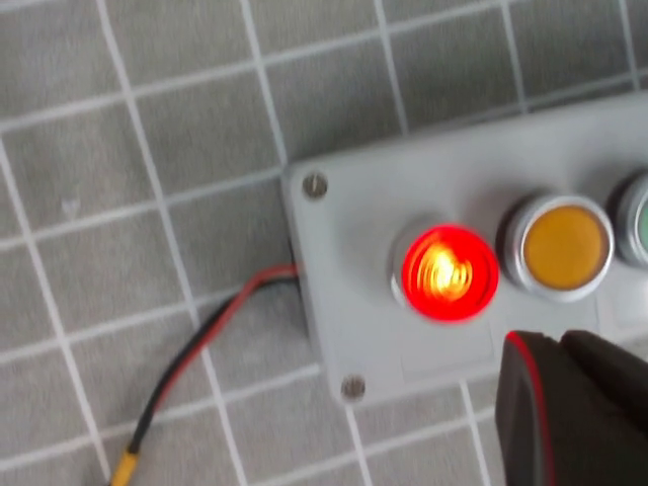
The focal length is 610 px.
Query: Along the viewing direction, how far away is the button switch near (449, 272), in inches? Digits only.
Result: 6.2
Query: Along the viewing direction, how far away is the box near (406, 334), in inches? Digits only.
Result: 6.9
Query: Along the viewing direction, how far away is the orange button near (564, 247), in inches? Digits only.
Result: 6.5
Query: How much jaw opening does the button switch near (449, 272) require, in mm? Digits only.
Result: 25
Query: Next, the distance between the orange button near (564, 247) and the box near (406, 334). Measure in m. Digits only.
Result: 0.049
